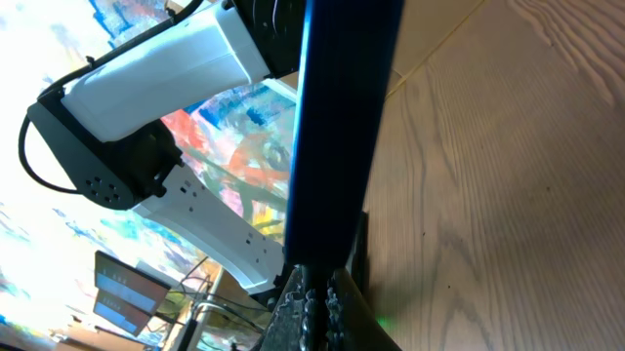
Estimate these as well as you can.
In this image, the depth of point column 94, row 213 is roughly 151.6cm.
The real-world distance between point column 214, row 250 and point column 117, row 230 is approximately 148.8cm.
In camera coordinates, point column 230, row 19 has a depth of 19.6cm.
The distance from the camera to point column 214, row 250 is 38.2cm.
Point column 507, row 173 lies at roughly 38.5cm from the camera.
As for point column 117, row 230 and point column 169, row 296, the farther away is point column 169, row 296.
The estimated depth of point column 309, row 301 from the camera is 6.7cm.
